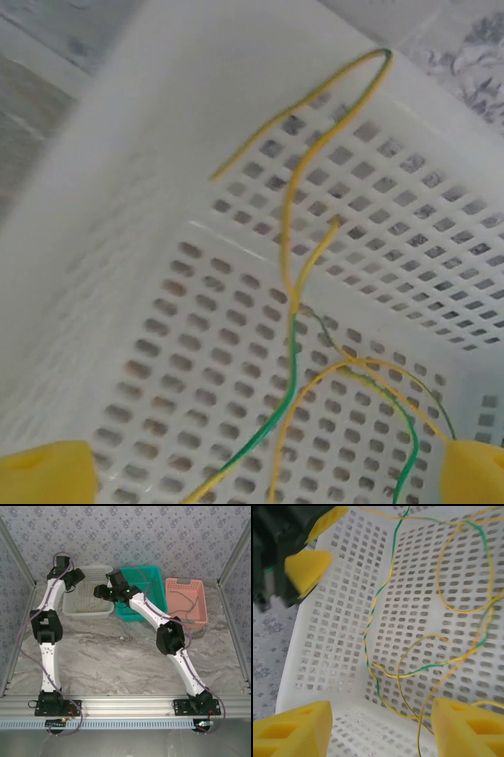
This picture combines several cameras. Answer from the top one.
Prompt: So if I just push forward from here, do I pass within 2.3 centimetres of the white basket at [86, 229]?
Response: no

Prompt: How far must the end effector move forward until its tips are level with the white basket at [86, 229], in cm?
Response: 2.8 centimetres

